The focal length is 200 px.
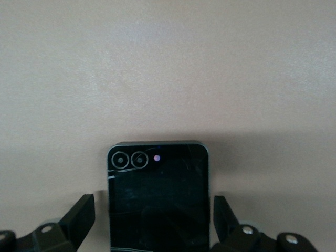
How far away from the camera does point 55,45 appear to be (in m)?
0.152

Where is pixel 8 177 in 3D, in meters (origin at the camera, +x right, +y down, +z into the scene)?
(-0.125, 0.039, 0.155)

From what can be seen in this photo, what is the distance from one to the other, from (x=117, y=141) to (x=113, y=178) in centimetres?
2.9

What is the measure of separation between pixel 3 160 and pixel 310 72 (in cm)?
24.4

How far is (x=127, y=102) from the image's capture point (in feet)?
0.504

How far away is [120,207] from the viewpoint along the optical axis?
139 millimetres

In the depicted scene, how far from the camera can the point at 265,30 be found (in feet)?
0.496

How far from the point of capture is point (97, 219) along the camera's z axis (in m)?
0.157

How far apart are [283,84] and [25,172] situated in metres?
0.209

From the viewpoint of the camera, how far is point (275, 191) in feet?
0.513

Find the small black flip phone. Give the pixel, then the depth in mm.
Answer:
(158, 194), 139 mm

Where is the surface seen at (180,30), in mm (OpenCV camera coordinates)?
(9, -72, 151)

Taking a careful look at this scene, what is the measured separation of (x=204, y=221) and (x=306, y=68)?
0.136 m

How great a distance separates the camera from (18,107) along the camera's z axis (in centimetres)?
15.4

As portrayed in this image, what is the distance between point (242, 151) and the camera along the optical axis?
155 millimetres
